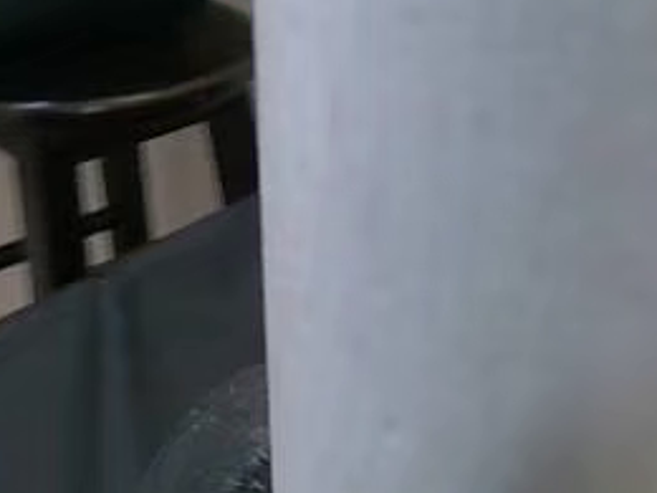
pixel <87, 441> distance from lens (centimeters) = 30
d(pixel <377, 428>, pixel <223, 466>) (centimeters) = 2
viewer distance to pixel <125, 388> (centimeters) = 32
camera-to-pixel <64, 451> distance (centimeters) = 30
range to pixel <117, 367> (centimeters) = 33
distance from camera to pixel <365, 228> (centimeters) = 5
